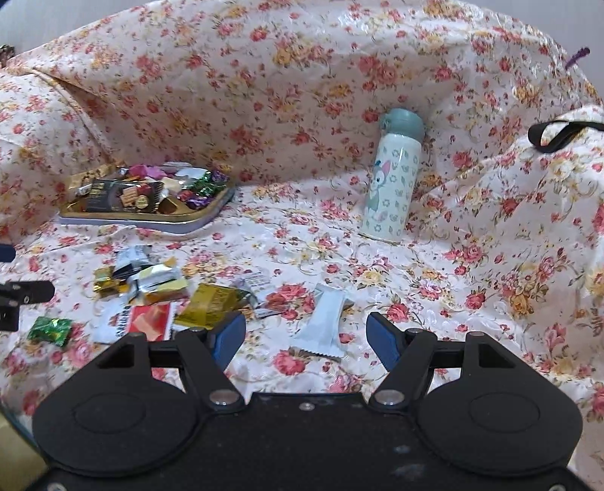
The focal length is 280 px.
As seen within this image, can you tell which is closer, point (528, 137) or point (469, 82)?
point (528, 137)

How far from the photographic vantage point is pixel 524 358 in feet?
0.596

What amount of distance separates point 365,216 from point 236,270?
0.647 feet

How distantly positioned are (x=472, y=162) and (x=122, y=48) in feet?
2.039

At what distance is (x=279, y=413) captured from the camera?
0.052 m

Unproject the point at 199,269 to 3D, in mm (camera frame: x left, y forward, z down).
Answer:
(124, 302, 25)

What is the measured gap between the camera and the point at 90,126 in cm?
41.1

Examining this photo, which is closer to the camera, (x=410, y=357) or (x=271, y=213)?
(x=410, y=357)

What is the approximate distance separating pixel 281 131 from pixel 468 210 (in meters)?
0.308

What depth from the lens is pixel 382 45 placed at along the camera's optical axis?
305 millimetres

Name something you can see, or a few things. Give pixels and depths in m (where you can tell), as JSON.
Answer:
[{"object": "gold tray", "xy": [159, 221], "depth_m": 0.333}, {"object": "pale thermos bottle", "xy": [393, 181], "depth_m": 0.365}, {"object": "red-and-white packet", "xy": [145, 321], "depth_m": 0.211}, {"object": "white packet", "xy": [325, 321], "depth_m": 0.224}, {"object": "black strap", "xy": [559, 134]}, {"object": "green candy", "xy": [51, 331]}]

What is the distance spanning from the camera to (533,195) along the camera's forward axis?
0.231m

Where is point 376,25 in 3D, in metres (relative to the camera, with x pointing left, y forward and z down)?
(-0.096, 0.301, -0.315)

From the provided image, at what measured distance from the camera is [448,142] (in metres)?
0.361

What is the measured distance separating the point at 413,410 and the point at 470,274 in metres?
0.308

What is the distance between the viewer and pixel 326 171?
47.8 cm

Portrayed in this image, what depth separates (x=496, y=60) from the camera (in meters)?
0.276

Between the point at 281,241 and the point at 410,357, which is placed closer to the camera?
the point at 410,357
